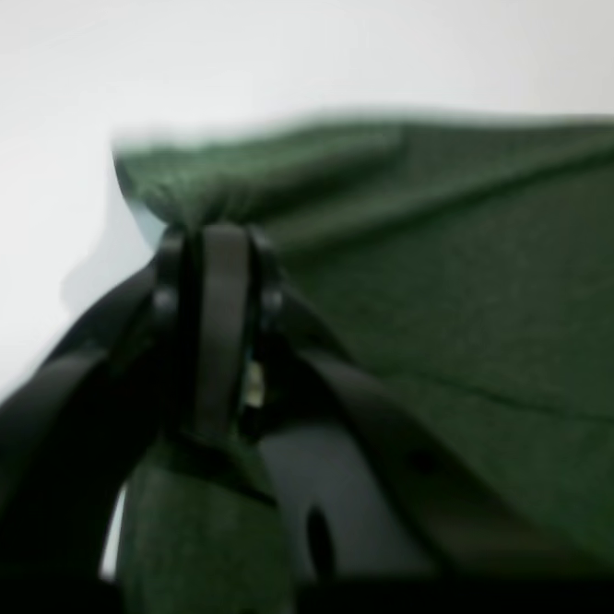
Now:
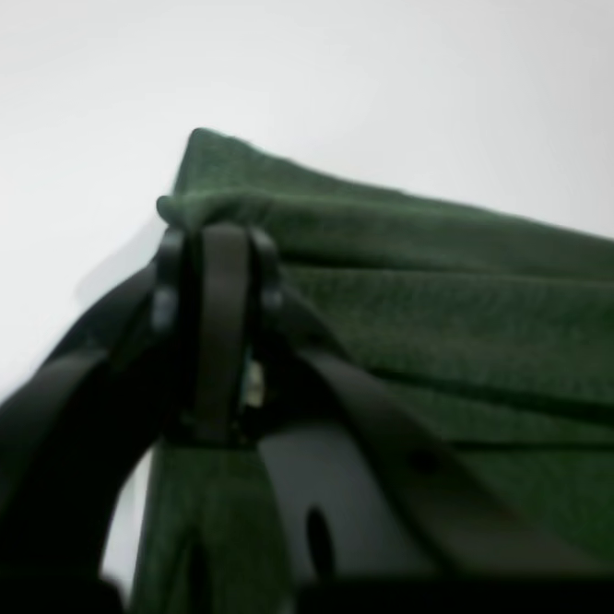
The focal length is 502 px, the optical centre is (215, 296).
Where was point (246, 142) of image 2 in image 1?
hidden
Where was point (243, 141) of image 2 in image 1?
hidden
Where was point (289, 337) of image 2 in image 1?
on the gripper
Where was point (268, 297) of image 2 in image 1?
on the gripper
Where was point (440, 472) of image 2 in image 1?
on the gripper
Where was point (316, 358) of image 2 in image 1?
on the gripper
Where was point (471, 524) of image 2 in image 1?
on the gripper
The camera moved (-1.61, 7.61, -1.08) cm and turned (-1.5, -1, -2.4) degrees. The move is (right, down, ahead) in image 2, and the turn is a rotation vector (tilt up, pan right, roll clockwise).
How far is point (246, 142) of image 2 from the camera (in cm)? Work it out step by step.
Match in image 1: hidden, so can't triangulate
Estimated depth: about 18.0 cm
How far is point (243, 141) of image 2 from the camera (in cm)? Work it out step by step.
Match in image 1: hidden, so can't triangulate
Estimated depth: about 17.9 cm
